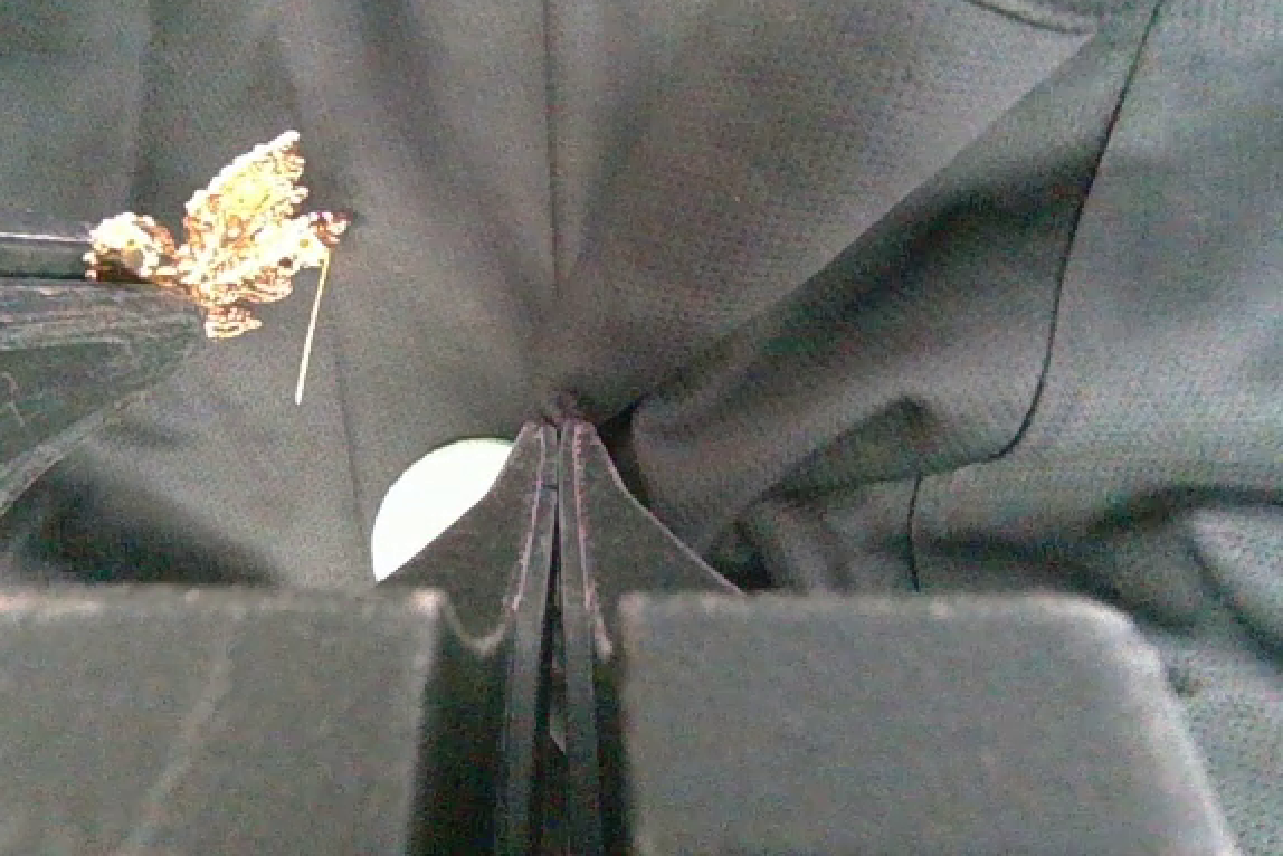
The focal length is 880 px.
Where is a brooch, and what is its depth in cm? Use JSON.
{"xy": [233, 231], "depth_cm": 11.9}
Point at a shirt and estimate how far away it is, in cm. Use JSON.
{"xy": [837, 119], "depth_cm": 12.1}
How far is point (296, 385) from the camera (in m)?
0.17
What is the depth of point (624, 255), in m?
0.14
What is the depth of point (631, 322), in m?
0.14
